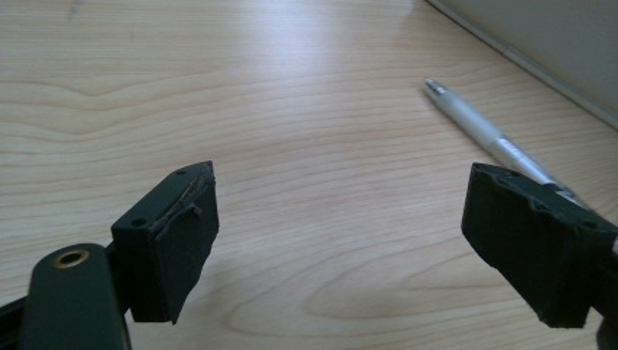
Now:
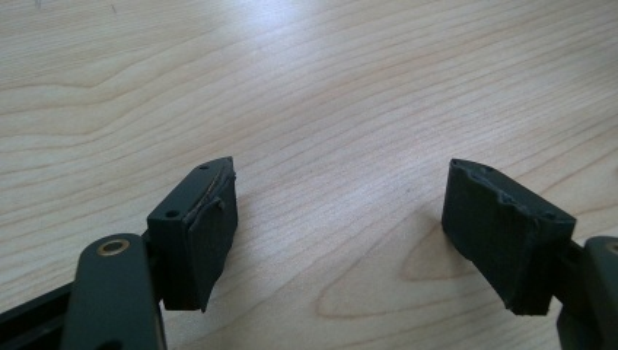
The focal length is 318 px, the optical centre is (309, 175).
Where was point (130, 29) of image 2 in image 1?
[140, 55]
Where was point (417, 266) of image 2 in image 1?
[323, 303]
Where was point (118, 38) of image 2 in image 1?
[128, 60]
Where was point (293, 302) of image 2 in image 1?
[211, 312]
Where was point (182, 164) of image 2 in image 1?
[151, 176]
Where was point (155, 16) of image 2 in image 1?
[165, 49]
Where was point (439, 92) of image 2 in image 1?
[382, 163]
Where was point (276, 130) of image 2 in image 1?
[238, 165]
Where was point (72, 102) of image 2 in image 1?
[72, 105]
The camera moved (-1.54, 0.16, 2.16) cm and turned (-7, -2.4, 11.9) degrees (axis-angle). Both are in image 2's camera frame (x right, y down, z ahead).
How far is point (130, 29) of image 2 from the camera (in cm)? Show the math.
Same point in image 1: (140, 55)
Lens distortion: small
Corrected for the turn = (140, 55) rotated by (7, 2.4, -11.9) degrees = (124, 50)
Shift in y = 50 - 29 = 21 px
Pixels from centre = 50 - 175 = -125 px
Depth = (focal length * move down - pixels from centre * move ahead) / shift = (318 * 0.16 - (-125) * 2.16) / 21 = (50.88 - (-270)) / 21 = 320.88 / 21 = 15.3 cm
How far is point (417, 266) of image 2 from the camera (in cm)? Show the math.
Same point in image 1: (323, 303)
Lens distortion: small
Corrected for the turn = (323, 303) rotated by (7, 2.4, -11.9) degrees = (357, 254)
Shift in x = 357 - 417 = -60 px
Pixels from centre = 357 - 309 = 48 px
Depth = (focal length * move right - pixels from centre * move ahead) / shift = (318 * (-1.54) - 48 * 2.16) / (-60) = (-489.72 - 103.68) / (-60) = -593.4 / (-60) = 9.9 cm
